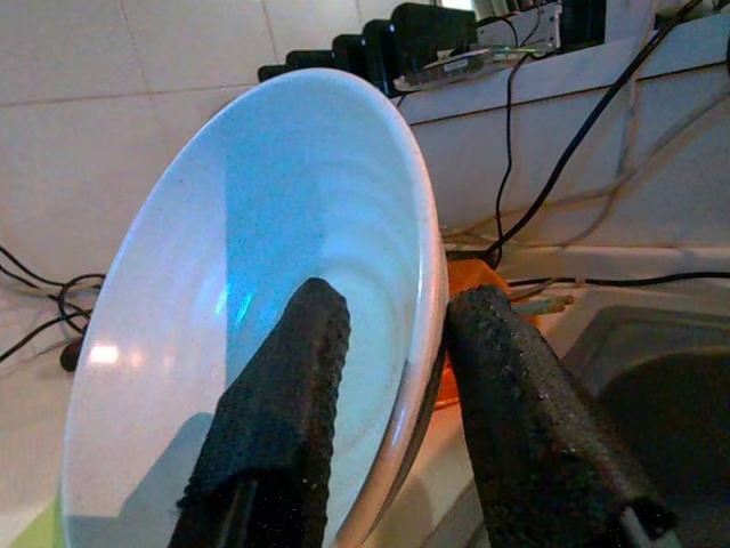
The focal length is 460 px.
Q1. Point [142, 59] nearer to the lens than point [324, 404]? Answer in JSON.
A1. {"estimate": false}

Q2. What's the z-distance of point [462, 134] from the camera? Report lengths in centimetres. Answer in JSON.
A2. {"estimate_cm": 52.1}

Q3. Taking 40 cm as the threshold, is point [460, 526] beyond it from the camera? Answer in JSON.
A3. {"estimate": false}

Q4. How do point [292, 113] and point [216, 273] compare, which is closer to the camera? Answer in JSON.
A4. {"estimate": "point [292, 113]"}

Q5. How far off is point [326, 219] from whoever took this picture? Report lengths in centimetres. Answer in JSON.
A5. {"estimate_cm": 16.7}

Q6. Let me check the distance from point [216, 273] to point [324, 404]. Report lengths in centimetres. Answer in JSON.
A6. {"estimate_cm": 14.3}

Q7. how far point [462, 134] from point [326, 219]
Report lengths in centimetres. Answer in JSON.
A7. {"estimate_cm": 39.9}

